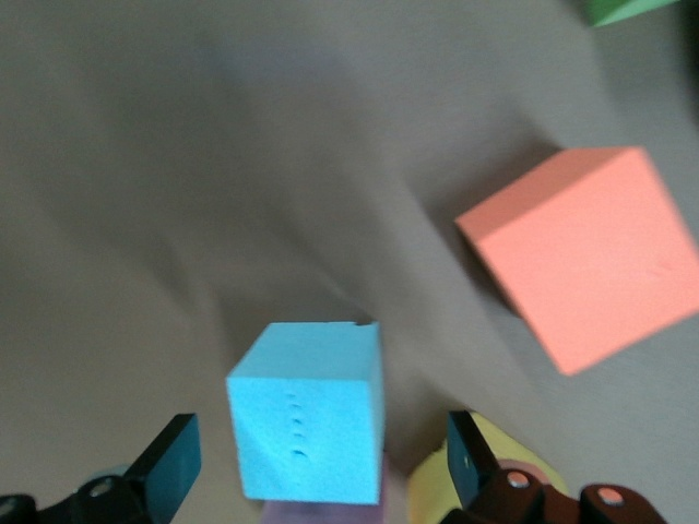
Is the spot at pixel column 519, row 166 less than 0.41 m away from where the picture was taken?

yes

Give the range difference of the spot at pixel column 276, row 276 relative to the spot at pixel column 319, row 445.

The spot at pixel column 276, row 276 is 0.051 m farther back.

depth check: the spot at pixel column 294, row 374 vs the spot at pixel column 579, row 219, which is farther

The spot at pixel column 294, row 374 sits farther back.

distance from camera to the spot at pixel column 616, row 107?

Depth: 0.185 m.

How much is the distance from the spot at pixel column 319, row 445 to the spot at pixel column 616, row 107?

0.193 m

What's the depth of the spot at pixel column 501, row 376 in this frame?

Roughly 0.219 m from the viewpoint.

